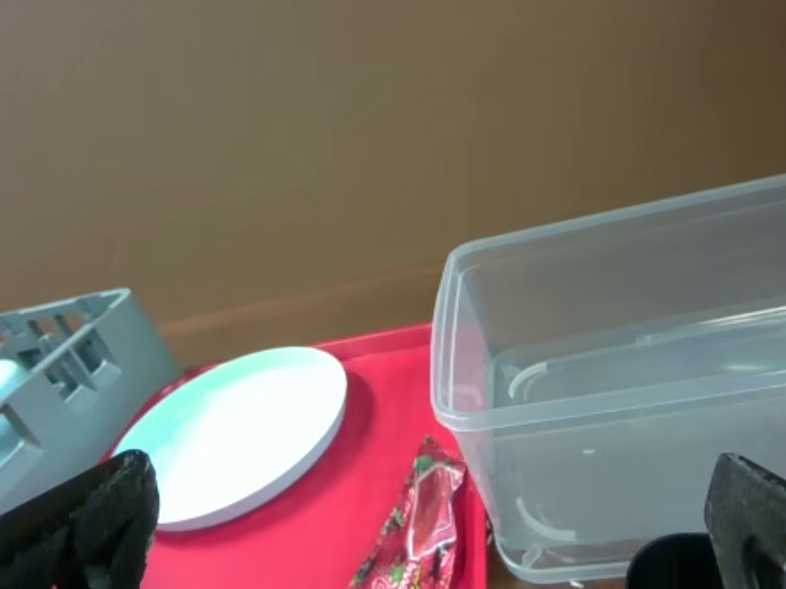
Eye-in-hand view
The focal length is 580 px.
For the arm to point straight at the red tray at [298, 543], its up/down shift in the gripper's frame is 21.2 cm down.
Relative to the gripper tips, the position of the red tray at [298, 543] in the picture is lower.
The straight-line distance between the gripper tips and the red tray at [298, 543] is 27.9 cm.
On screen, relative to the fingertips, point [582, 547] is lower.
